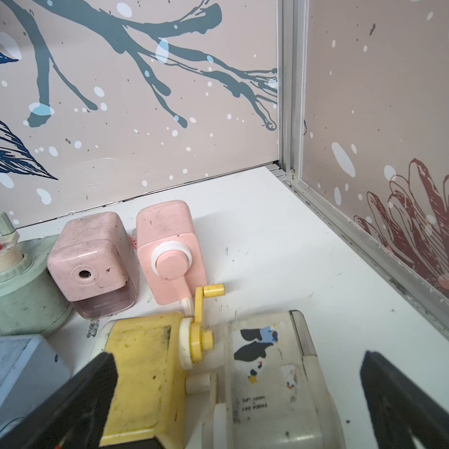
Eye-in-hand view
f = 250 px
Is the width of the dusty pink sharpener at pixel column 167, row 244 over 0.85 in?
Yes
With respect to the image's vertical axis, is the yellow pencil sharpener at pixel column 157, row 345 displaced down or up from the dusty pink sharpener at pixel column 167, row 244?
down
which direction does the yellow pencil sharpener at pixel column 157, row 345 have to move sideways to be centered in the pic?
right
